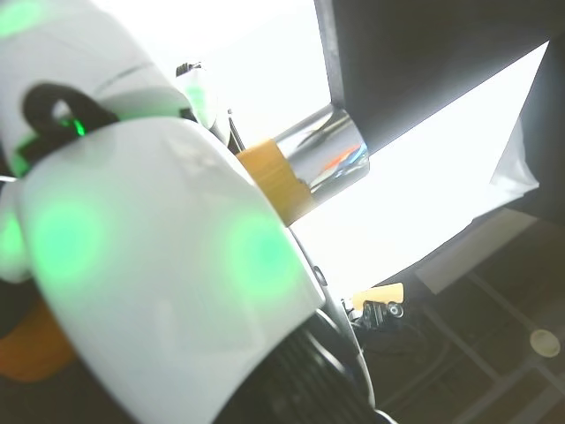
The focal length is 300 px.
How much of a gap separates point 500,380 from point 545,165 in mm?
1659

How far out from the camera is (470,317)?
6.249ft

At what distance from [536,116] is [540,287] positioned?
6.017ft

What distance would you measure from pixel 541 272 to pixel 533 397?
76.1 centimetres

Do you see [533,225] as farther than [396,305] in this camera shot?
Yes

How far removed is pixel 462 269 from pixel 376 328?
1.902 meters

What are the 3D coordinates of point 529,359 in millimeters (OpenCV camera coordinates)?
(1418, 736, 1707)

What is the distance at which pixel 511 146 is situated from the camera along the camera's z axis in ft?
1.812

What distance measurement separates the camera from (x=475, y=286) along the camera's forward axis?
1.971 metres

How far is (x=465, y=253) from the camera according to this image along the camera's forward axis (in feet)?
6.374

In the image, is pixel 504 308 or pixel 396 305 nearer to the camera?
pixel 396 305

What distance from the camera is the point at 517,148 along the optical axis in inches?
22.21

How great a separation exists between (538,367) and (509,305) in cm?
37.3

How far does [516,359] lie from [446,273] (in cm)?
63.7

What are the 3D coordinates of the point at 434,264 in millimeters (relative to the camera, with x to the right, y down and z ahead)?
(953, 181, 1967)

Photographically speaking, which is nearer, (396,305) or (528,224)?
(396,305)

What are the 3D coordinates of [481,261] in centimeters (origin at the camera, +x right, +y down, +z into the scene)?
(126.0, 15.6, 193.0)

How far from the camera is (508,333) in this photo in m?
1.794

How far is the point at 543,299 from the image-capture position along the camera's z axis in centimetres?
180.4

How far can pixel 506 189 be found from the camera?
0.624m

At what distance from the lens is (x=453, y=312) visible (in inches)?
77.13
